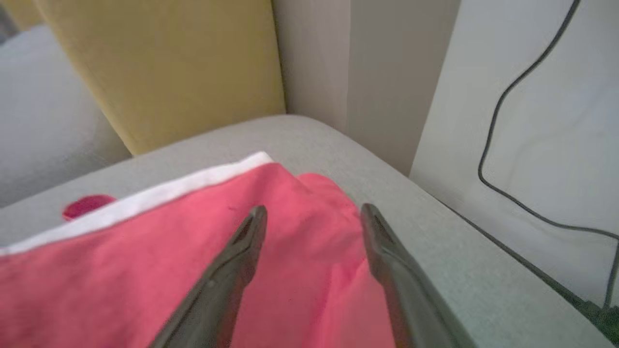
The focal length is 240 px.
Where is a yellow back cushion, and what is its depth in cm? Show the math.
Location: (175, 58)
Endpoints: (82, 77), (280, 77)
Size in pixels = 280 − 82 = 198 px
Physical size ≈ 29.5 cm
Depth = focal length × physical size ÷ size in pixels = 240 × 29.5 ÷ 198 = 35.8 cm
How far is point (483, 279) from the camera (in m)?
0.16
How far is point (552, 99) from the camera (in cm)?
33.0
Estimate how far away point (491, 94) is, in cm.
39.6
